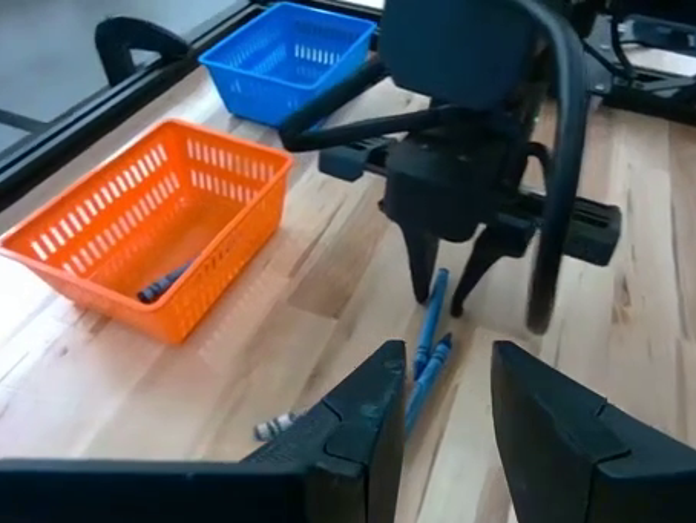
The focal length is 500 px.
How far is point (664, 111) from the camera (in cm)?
53.2
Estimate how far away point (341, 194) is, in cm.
41.6
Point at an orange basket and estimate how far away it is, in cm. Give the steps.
Pixel: (144, 230)
Opposite edges: (98, 165), (234, 279)
Size in the image = sqrt((234 - 98)^2 + (279 - 165)^2) = 177 px
Physical size ≈ 11.8 cm
Depth = focal length * physical size / size in the image = 500 * 11.8 / 177 = 33.3 cm
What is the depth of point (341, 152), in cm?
30.3
